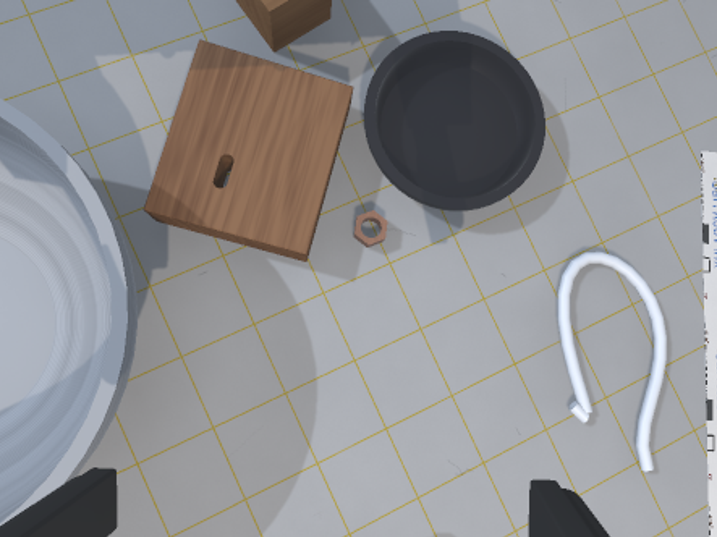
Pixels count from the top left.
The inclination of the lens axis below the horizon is 80°.
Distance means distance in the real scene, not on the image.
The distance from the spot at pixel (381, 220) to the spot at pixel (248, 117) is 2.6 inches.
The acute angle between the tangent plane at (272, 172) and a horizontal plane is 0°.
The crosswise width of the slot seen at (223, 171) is 0.2 inches.
